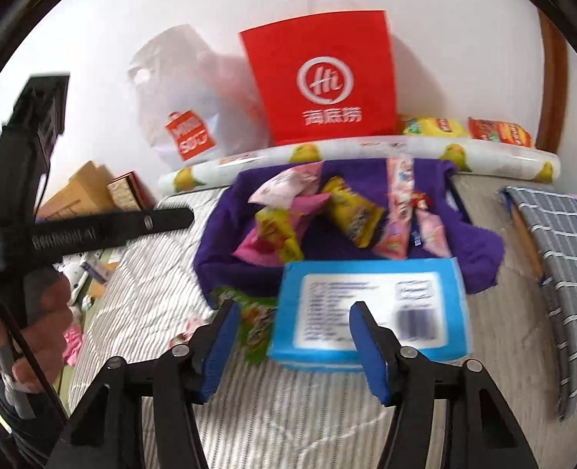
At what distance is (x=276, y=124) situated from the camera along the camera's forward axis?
397 millimetres

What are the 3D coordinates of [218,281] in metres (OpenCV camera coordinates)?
(-0.079, 0.052, 0.256)

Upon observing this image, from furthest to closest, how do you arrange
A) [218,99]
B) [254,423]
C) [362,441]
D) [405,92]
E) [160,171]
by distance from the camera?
[160,171] → [405,92] → [218,99] → [254,423] → [362,441]

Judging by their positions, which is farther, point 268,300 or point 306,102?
point 306,102

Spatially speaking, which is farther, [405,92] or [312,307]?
[405,92]

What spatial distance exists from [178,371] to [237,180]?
13.58 inches

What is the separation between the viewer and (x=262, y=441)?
0.152m

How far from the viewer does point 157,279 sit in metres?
0.326

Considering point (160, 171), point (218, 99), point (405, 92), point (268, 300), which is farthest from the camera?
point (160, 171)

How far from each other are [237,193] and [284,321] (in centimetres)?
23.3

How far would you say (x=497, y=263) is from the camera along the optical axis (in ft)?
0.567

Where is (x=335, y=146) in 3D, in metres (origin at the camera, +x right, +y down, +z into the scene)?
(0.073, -0.138, 0.349)

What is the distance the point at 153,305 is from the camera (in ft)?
0.952

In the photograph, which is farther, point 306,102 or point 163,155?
point 163,155

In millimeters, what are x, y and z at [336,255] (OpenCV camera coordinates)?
(56, 24, 272)

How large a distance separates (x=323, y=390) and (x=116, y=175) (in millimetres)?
942

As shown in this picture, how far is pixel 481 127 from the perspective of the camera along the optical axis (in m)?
0.333

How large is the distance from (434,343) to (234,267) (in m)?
0.206

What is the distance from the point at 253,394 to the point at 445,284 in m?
0.198

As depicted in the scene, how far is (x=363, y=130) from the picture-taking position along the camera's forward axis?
366 millimetres

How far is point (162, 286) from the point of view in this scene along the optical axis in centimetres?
31.2

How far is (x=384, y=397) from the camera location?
0.195ft

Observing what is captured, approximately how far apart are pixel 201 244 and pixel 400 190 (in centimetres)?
24.4
